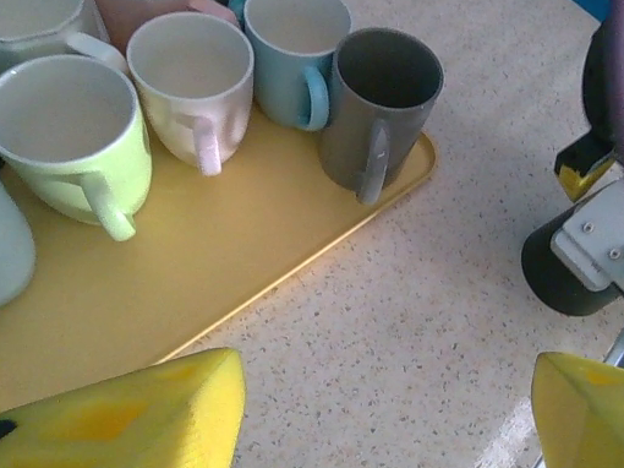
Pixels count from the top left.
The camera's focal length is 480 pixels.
### Side offset from my fingertips to the blue mug at <297, 21>, in m? Return JSON. Count right as positive.
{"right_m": -0.075}

### By how much should the gripper move forward to bring its tips level with the yellow tray at <107, 309>, in m? Return JSON.
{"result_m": 0.185}

### Side of the yellow tray at <107, 309> with respect to the end effector: left or right? Return JSON.
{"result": "left"}

### State the up/down offset of the blue mug at <297, 21> from the gripper's pointing line in the end effector's frame. In m, please. Return JSON. Positive means up.
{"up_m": 0.028}

### Please tell me the depth of the blue mug at <297, 21> as seen from the camera. In m, please. Return JSON.
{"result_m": 0.386}

